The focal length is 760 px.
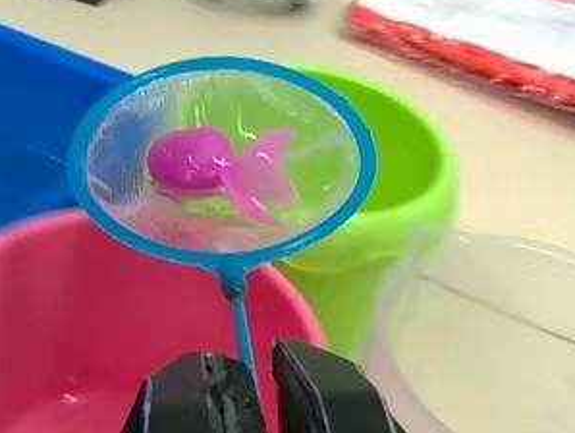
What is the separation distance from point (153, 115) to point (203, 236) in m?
0.040

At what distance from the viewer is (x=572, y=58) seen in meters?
0.524

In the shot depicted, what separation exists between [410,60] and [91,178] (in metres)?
0.404

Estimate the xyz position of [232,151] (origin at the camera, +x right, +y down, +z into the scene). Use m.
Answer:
(-0.014, -0.016, 0.193)

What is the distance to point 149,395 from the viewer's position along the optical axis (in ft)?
0.245

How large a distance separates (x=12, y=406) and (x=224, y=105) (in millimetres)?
120

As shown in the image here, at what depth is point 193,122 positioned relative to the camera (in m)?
0.196

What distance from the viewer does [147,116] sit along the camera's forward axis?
192 millimetres

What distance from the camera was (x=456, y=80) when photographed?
53.0 cm

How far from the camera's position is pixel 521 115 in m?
0.507

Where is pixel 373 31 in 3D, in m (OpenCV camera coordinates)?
(0.058, -0.127, 0.552)

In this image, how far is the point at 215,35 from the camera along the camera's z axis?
0.527 m

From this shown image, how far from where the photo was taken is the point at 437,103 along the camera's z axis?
50.2 centimetres

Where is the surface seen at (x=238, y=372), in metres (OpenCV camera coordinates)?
(-0.005, 0.017, 0.081)

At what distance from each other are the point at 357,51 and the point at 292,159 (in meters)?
0.375

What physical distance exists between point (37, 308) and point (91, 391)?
0.138ft

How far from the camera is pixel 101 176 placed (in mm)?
177
